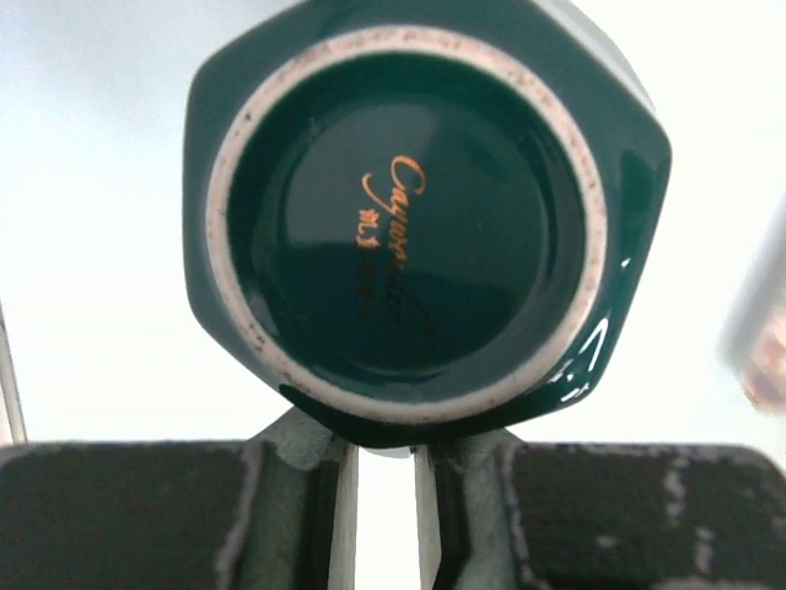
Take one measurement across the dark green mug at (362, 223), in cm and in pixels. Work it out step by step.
True size ~ 7.0 cm
Endpoints: (184, 223), (655, 223)
Size in pixels = 655 - 184 = 471 px
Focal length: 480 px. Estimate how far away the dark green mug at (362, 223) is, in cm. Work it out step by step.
Depth = focal length * true size / size in pixels = 480 * 7.0 / 471 = 7.1 cm
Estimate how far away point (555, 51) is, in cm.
6.5
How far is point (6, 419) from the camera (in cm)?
26.1
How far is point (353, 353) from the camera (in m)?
0.077
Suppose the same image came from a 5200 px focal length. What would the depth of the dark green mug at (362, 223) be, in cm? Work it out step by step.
Depth = focal length * true size / size in pixels = 5200 * 7.0 / 471 = 77.3 cm
